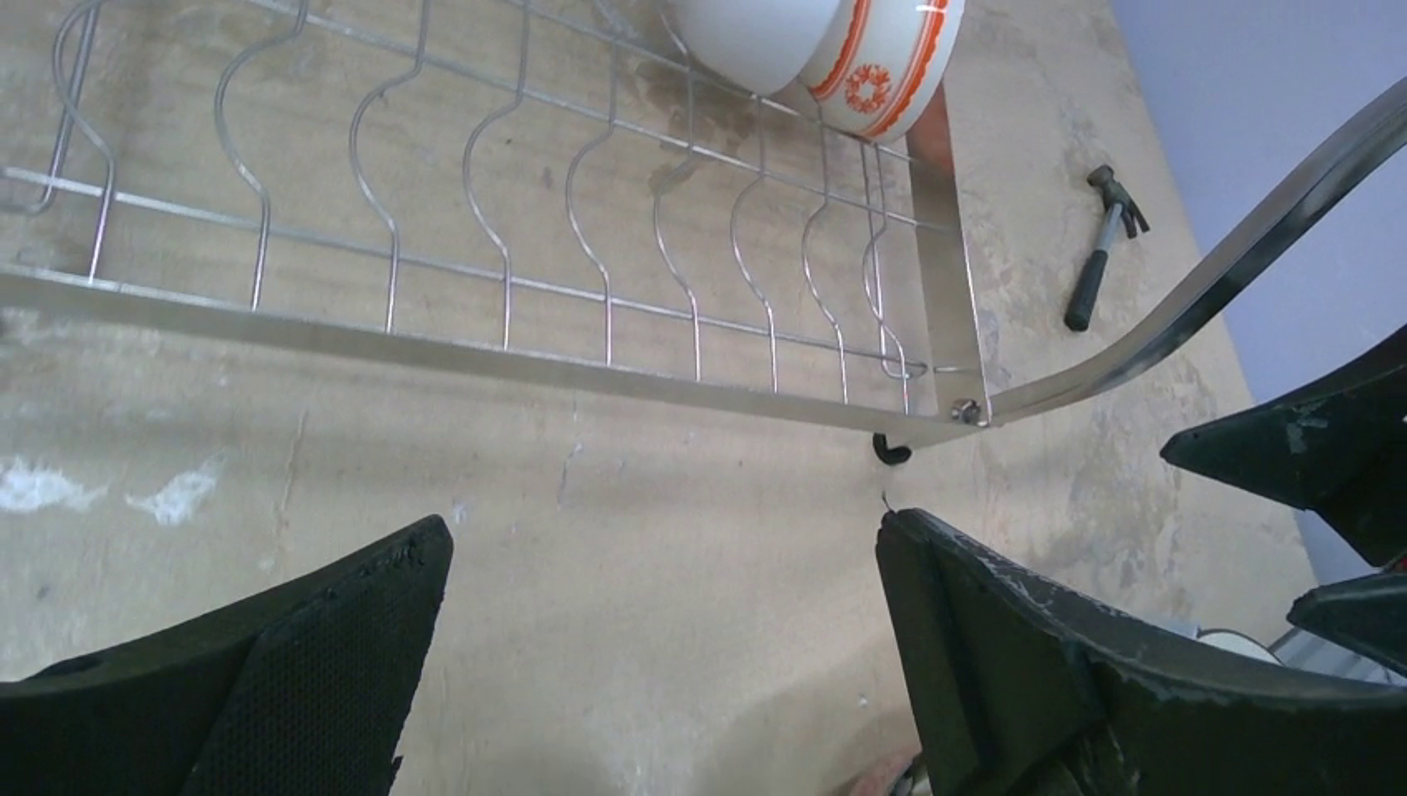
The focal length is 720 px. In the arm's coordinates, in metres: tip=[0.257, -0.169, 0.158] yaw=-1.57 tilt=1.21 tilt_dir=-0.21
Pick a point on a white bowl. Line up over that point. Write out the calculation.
White bowl: at (749, 37)
Spot straight below the gripper: (496, 578)
Gap right in the picture ≈ 0.062 m
Gap up in the picture ≈ 0.222 m
Picture right, in the arm's axes = (cos(yaw), sin(yaw)) = (cos(-1.57), sin(-1.57)) = (0.001, -1.000)
Picture up, in the arm's axes = (-sin(yaw), cos(yaw)) = (1.000, 0.001)
Move = gap right × picture right + gap up × picture up = 0.062 × (0.001, -1.000) + 0.222 × (1.000, 0.001) = (0.222, -0.062) m
Goal = tip + move = (0.257, -0.169) + (0.222, -0.062) = (0.479, -0.231) m
Length of the move = √(0.222² + (-0.062)²) = 0.230 m
Lined up before moving (within 0.02 m)? 0.230 ≥ 0.02, so no
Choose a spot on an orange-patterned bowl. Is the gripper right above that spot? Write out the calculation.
Orange-patterned bowl: at (871, 73)
Spot straight below the gripper: (496, 578)
Gap right in the picture ≈ 0.119 m
Gap up in the picture ≈ 0.219 m
Picture right, in the arm's axes = (cos(yaw), sin(yaw)) = (cos(-1.57), sin(-1.57)) = (0.001, -1.000)
Picture up, in the arm's axes = (-sin(yaw), cos(yaw)) = (1.000, 0.001)
Move = gap right × picture right + gap up × picture up = 0.119 × (0.001, -1.000) + 0.219 × (1.000, 0.001) = (0.219, -0.119) m
Goal = tip + move = (0.257, -0.169) + (0.219, -0.119) = (0.476, -0.288) m
Length of the move = √(0.219² + (-0.119)²) = 0.249 m
Lined up (within 0.02 m)? 0.249 ≥ 0.02, so no
